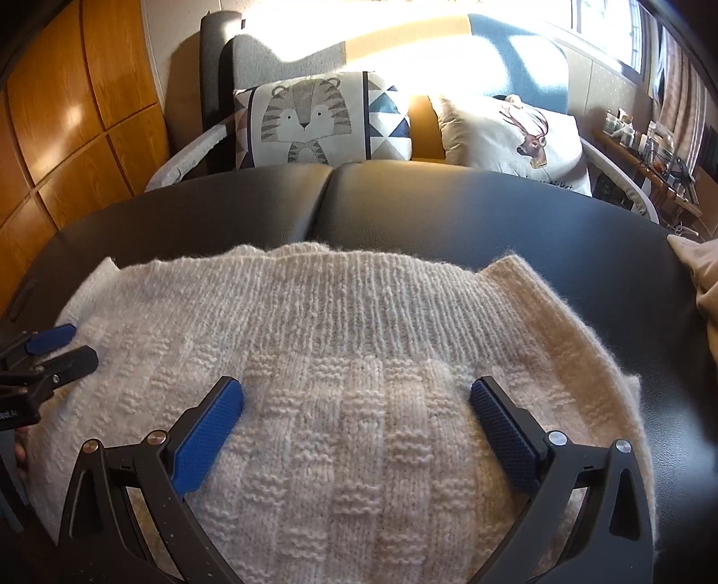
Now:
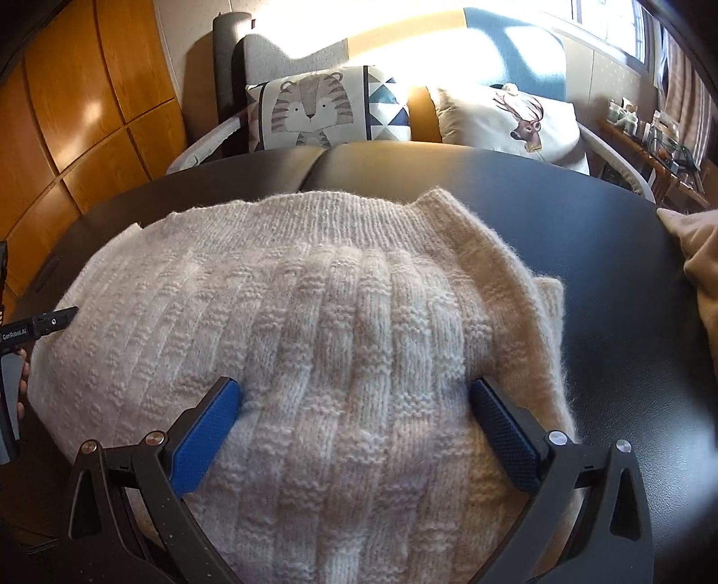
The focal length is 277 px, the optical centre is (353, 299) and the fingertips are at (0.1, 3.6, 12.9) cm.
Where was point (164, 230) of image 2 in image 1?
[146, 287]
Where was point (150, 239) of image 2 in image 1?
[128, 296]
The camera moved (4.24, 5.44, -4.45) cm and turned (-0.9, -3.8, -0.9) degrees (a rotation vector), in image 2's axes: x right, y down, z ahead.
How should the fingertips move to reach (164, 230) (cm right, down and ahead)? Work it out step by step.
Same point in image 1: (146, 287)
Lens distortion: too large to triangulate
Depth by eye ≈ 22.1 cm
Right of the camera ≈ -18.8 cm
Down from the camera ≈ -6.9 cm
From the fingertips = (right, down, depth) - fingertips = (-18.8, -6.9, 22.1) - (0.1, 3.6, 12.9) = (-18.9, -10.5, 9.2) cm
Between the fingers? no
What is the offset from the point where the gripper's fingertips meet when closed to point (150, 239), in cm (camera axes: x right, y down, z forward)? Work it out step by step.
Same point in image 1: (128, 296)
Lens distortion: too large to triangulate
Depth by eye ≈ 22.0 cm
Right of the camera ≈ -20.8 cm
Down from the camera ≈ -6.1 cm
From the fingertips = (right, down, depth) - fingertips = (-20.8, -6.1, 22.0) - (0.1, 3.6, 12.9) = (-20.9, -9.7, 9.1) cm
Between the fingers? no
